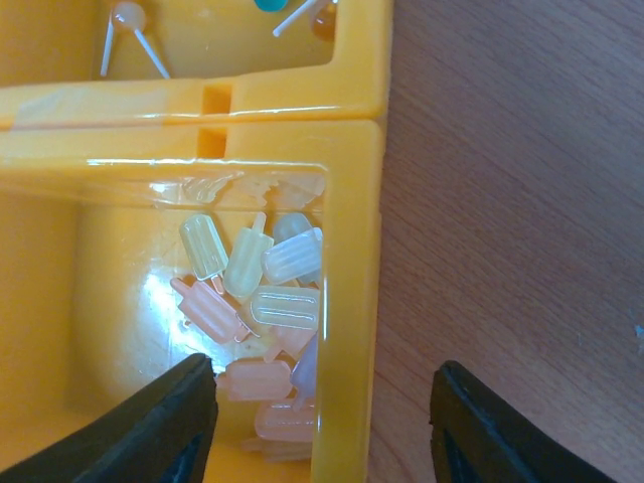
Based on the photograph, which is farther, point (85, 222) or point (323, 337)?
point (85, 222)

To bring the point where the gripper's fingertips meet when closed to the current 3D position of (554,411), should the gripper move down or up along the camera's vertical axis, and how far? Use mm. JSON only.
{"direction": "down", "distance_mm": 23}

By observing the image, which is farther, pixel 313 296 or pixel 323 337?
pixel 313 296

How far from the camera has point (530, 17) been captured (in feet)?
0.45

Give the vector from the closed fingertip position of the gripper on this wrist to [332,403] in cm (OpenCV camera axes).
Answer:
(0.1, -0.1, -1.7)

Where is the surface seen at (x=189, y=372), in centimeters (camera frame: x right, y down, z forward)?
(-3.0, 2.9, 8.7)

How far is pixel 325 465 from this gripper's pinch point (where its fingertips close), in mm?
20

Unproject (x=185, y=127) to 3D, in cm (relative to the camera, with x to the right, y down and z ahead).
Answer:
(-2.9, -2.4, 8.3)

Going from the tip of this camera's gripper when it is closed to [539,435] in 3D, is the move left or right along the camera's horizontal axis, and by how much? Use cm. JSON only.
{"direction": "right", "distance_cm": 3.5}

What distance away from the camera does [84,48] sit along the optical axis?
0.597 feet

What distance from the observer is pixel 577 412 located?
129 mm

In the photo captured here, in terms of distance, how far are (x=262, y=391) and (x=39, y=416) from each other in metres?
0.10

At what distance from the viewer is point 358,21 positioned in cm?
7.6

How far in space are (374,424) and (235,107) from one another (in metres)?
0.12

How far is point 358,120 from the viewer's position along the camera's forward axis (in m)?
0.07

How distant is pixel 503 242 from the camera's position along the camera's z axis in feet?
0.45

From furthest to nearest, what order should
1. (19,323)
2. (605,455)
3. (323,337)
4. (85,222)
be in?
(85,222) > (19,323) > (605,455) > (323,337)

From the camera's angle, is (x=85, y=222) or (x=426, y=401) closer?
(x=426, y=401)

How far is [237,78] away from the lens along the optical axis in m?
0.08

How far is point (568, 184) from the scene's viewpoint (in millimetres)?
133

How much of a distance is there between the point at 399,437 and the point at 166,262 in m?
0.12

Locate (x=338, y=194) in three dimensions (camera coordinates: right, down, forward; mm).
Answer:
(3, -9, 75)

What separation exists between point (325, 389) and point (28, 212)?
6.12 inches

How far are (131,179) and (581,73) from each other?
5.75 inches

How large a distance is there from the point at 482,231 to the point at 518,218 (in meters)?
0.01

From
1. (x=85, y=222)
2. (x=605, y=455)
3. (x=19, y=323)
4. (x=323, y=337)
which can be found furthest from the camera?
(x=85, y=222)

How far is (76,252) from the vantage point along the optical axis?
0.603 feet
